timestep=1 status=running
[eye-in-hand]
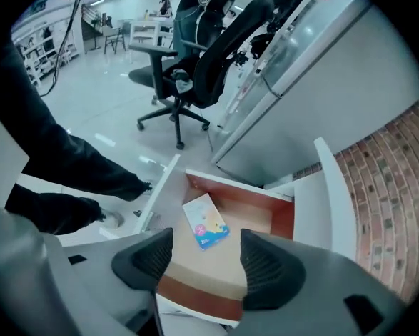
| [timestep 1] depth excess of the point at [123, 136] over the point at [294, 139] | 296 mm |
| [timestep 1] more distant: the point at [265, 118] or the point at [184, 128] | the point at [184, 128] |
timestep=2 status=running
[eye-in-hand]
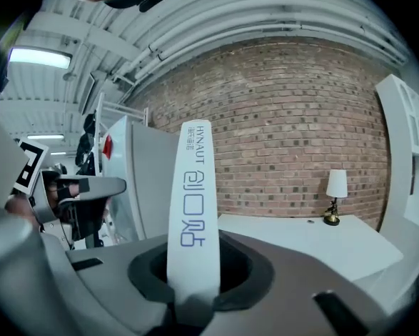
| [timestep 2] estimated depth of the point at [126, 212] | 562 mm |
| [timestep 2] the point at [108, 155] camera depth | 595 mm |
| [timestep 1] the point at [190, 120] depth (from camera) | 1083 mm |
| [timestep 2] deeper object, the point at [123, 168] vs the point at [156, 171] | the point at [156, 171] |
